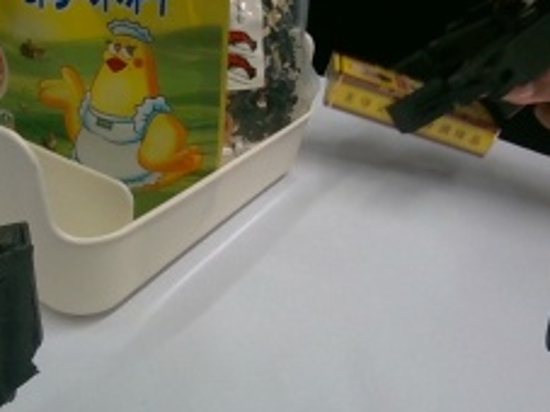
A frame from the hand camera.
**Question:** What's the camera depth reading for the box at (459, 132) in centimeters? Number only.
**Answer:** 37.6

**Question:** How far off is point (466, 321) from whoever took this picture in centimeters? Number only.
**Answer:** 27.9

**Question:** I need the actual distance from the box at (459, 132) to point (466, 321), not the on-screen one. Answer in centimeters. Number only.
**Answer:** 15.0

